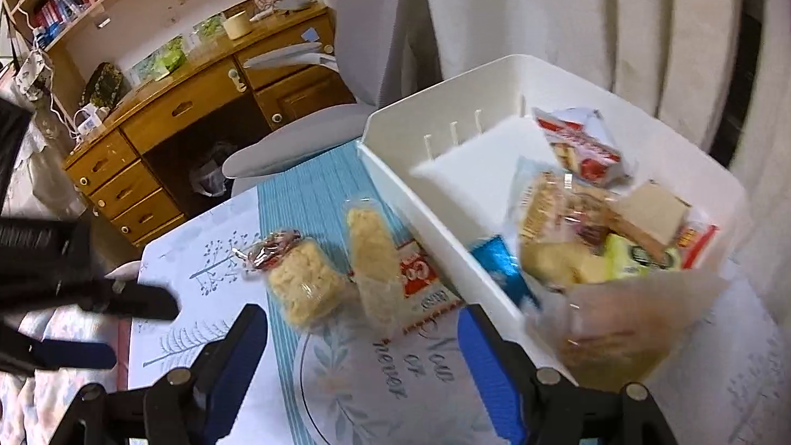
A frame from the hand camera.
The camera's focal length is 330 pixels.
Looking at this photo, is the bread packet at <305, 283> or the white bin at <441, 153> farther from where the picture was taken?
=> The white bin
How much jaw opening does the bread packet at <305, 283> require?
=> Approx. 6.3 centimeters
